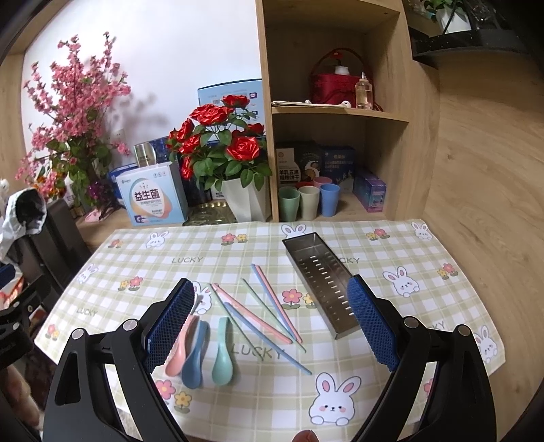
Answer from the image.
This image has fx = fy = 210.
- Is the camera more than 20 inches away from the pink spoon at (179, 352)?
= no
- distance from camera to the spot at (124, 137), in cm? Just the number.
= 86.0
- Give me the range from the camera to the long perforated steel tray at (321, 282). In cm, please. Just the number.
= 45.1
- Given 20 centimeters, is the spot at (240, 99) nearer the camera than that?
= no
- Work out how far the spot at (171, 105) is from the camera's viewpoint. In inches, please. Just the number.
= 31.0
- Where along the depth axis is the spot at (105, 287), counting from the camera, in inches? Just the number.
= 17.9
